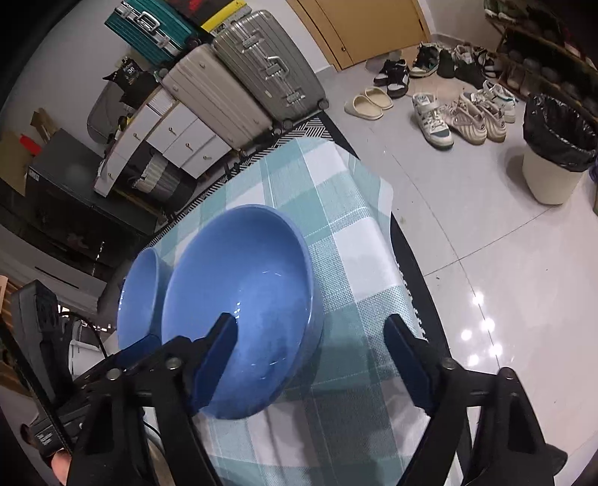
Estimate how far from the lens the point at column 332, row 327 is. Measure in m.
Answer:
0.199 metres
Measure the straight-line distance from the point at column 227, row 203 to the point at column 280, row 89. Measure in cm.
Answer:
101.4 centimetres
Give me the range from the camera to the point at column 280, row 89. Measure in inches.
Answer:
38.2 inches
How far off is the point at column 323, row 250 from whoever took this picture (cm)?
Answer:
23.4 centimetres
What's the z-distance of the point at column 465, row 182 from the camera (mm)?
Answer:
608 millimetres
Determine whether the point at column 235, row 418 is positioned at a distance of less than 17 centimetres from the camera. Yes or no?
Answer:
Yes
